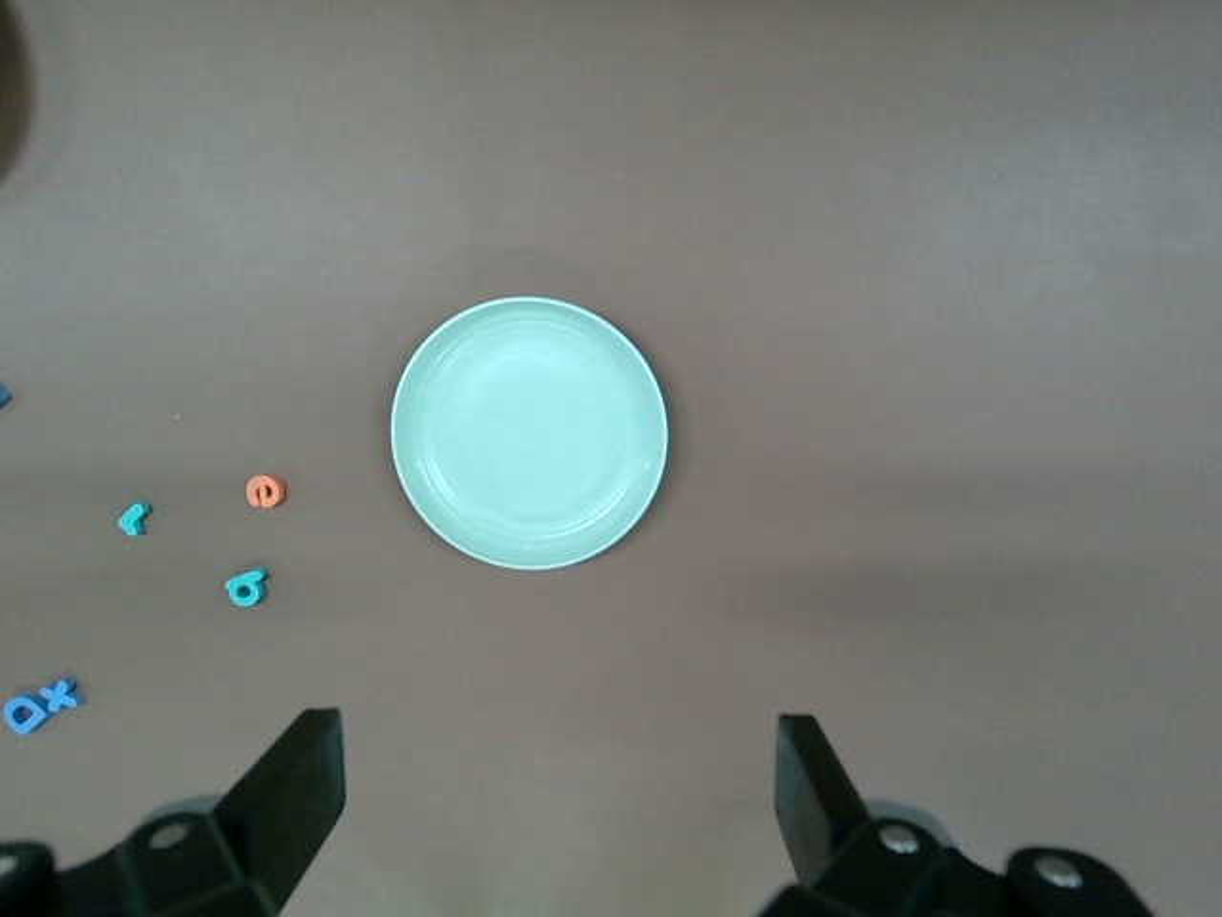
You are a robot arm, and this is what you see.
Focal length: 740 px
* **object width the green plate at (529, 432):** 20.0 cm.
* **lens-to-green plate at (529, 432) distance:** 55.0 cm.
